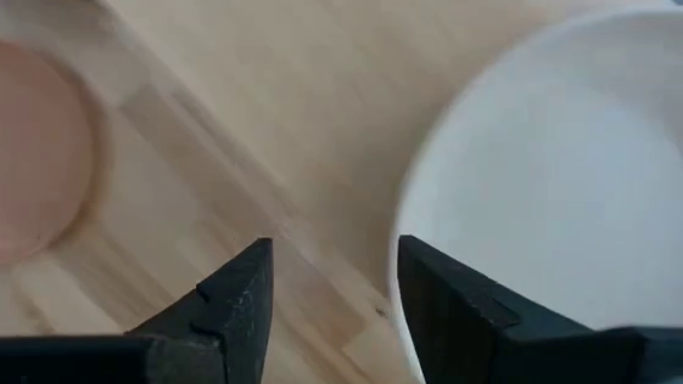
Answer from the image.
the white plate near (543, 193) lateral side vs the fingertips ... Right.
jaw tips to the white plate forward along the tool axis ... 7.9 centimeters.
